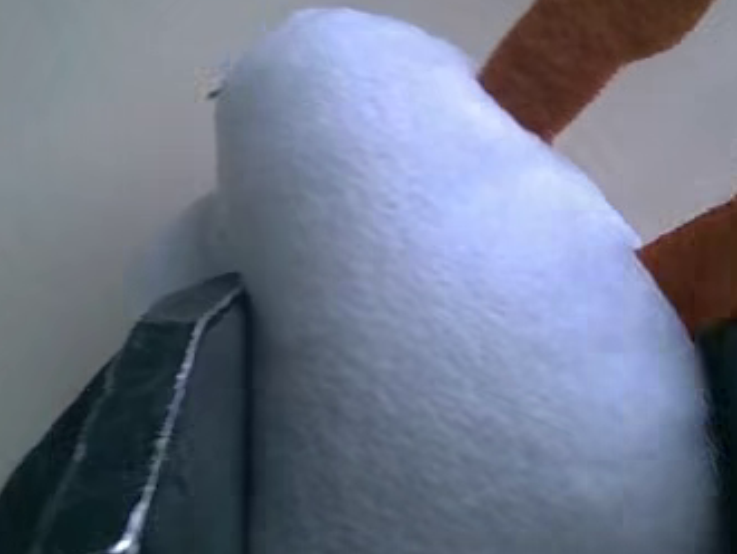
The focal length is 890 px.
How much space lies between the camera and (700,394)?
0.086 m

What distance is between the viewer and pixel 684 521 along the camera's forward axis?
0.262 feet

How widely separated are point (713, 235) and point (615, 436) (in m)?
0.022

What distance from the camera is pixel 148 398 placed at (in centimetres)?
7.1

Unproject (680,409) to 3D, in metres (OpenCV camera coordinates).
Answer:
(0.029, 0.012, 0.083)

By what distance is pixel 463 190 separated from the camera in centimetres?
8.7

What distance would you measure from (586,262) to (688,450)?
0.065ft

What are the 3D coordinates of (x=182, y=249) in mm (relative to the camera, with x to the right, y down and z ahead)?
(-23, -4, 109)

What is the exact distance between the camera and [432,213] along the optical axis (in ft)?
0.280

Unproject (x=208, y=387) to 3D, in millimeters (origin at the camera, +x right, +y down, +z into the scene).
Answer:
(-14, 9, 78)

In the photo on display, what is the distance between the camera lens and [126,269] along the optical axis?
0.116 metres

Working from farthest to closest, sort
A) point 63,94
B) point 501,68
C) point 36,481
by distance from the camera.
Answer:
point 63,94
point 501,68
point 36,481

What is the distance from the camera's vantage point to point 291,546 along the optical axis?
3.22 inches

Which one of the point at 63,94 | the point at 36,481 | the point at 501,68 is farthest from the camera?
the point at 63,94

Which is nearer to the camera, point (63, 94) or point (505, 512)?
point (505, 512)

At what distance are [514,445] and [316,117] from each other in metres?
0.039

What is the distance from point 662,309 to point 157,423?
1.96 inches

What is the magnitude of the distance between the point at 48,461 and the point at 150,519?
0.010 m

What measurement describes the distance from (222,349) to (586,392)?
0.110 ft

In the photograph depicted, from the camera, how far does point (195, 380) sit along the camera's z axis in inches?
2.95

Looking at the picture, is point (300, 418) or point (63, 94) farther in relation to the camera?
point (63, 94)

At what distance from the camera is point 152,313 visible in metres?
0.083
